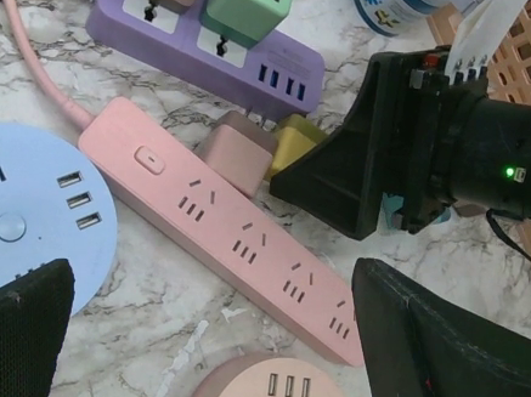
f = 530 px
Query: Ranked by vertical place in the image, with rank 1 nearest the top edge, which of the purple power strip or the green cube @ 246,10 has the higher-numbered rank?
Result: the purple power strip
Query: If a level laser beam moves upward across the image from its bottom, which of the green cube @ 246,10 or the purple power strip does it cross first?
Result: the purple power strip
